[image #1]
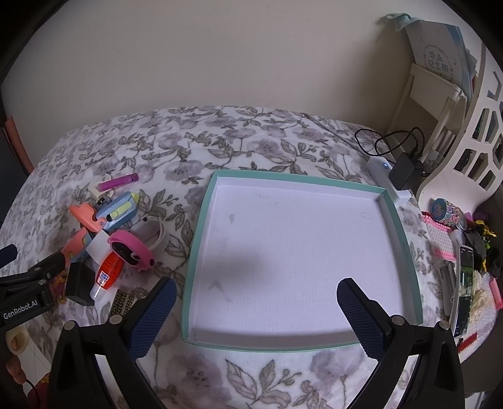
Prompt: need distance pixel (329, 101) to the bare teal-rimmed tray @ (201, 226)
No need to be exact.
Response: 52 centimetres

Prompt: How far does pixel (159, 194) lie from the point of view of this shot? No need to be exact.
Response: 29 centimetres

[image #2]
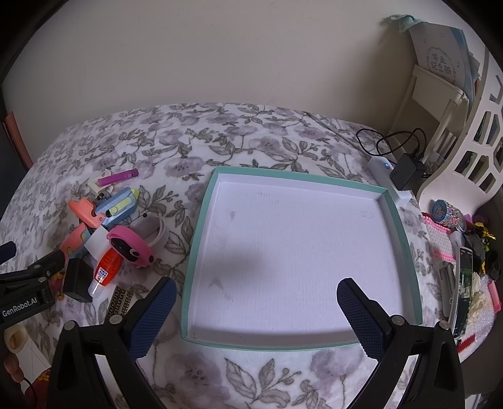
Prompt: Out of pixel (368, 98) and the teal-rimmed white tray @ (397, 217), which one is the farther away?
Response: Pixel (368, 98)

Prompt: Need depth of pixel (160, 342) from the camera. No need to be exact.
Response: 17 centimetres

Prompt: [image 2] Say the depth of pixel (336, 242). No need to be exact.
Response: 25 centimetres

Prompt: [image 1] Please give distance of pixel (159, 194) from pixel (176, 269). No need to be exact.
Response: 14 centimetres

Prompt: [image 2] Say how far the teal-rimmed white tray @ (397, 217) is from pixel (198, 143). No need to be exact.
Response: 39 centimetres

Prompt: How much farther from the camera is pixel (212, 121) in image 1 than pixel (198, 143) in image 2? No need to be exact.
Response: 7 centimetres

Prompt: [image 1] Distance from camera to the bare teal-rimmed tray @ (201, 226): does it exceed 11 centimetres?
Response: Yes

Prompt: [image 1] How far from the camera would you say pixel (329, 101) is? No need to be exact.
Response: 47 centimetres

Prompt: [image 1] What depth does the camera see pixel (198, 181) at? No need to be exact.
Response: 31 centimetres

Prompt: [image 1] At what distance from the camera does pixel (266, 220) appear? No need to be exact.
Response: 27 centimetres

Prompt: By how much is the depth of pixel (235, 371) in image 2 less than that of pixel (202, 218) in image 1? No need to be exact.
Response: 8 centimetres

